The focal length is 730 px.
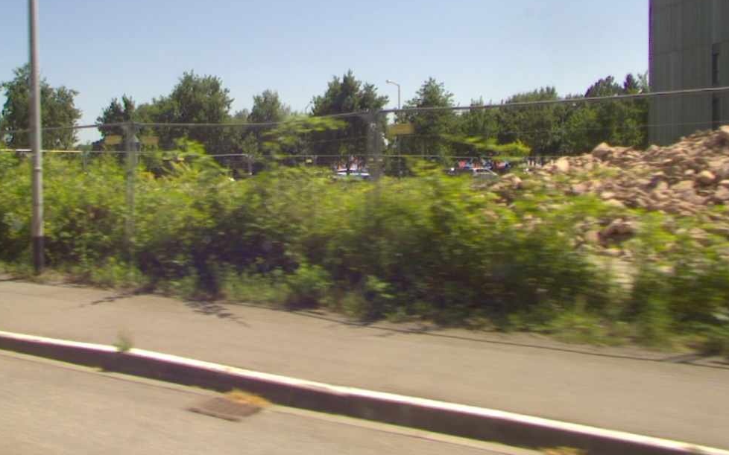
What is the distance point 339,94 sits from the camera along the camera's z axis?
229 ft

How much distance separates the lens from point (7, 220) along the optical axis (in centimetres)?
1012

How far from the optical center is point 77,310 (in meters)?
7.51

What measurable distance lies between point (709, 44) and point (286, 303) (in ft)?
238

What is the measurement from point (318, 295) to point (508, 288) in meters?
1.86

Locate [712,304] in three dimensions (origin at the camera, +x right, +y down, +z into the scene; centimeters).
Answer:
(281, 59, 666)

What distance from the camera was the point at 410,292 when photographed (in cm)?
751

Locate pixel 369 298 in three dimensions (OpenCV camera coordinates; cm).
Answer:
(2, 68, 754)

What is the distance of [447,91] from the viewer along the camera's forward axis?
7630 cm

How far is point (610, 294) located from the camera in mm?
6953

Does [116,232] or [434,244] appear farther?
[116,232]

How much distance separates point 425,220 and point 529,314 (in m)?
1.36

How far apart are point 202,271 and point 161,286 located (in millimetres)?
523

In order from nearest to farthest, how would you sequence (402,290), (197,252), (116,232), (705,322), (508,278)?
(705,322), (508,278), (402,290), (197,252), (116,232)

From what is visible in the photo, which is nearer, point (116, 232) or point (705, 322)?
point (705, 322)

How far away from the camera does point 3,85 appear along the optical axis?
59897 mm

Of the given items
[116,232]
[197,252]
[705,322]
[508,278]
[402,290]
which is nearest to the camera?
[705,322]

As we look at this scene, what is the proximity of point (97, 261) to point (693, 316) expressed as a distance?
22.6ft

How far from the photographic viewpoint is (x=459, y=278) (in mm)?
7855

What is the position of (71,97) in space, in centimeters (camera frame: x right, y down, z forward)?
(-2520, -1075, 5950)

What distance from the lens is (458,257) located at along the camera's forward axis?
24.6ft

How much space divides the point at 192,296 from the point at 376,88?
63856 mm

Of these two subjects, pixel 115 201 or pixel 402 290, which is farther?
pixel 115 201
